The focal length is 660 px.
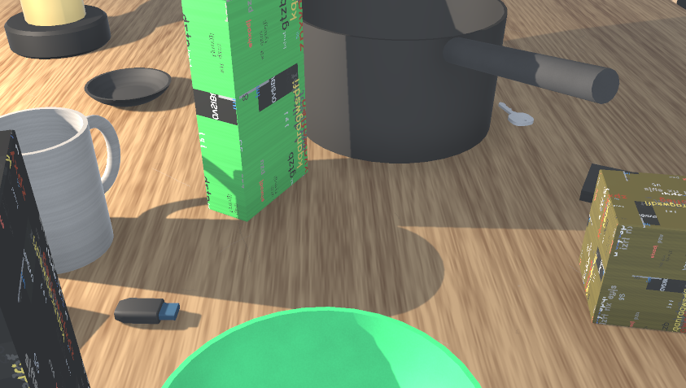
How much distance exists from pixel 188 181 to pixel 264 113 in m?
0.115

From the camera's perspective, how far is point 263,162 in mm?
516

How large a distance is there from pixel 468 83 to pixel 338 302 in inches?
9.56

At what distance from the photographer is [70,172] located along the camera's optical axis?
17.26 inches

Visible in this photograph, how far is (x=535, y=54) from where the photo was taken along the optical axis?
17.84 inches

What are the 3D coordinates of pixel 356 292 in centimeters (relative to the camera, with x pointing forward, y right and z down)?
(44.8, 0.9, 6.6)

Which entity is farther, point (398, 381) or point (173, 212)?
point (173, 212)

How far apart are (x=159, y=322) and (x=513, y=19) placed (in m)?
0.727

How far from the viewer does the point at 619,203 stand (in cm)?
39.9

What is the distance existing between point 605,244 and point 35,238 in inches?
12.40

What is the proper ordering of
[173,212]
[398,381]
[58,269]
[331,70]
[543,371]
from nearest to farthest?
[398,381] → [543,371] → [58,269] → [173,212] → [331,70]

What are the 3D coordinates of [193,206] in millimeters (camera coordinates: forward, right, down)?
(539, -122, 10)

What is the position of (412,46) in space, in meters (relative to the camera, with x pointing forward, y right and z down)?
(0.538, 0.056, -0.119)

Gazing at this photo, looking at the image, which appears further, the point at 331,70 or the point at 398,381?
the point at 331,70

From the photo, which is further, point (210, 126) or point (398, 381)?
point (210, 126)

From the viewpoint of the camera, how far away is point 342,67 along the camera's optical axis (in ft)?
1.848

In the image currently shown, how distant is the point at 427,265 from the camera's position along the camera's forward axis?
47.3 centimetres

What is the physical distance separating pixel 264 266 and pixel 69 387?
20.8 cm

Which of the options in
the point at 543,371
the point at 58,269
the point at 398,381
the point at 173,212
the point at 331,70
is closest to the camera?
the point at 398,381

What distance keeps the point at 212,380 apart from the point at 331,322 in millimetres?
69

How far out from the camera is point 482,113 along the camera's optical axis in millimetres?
612

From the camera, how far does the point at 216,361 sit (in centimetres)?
34.1

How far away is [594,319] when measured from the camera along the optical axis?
1.376 feet
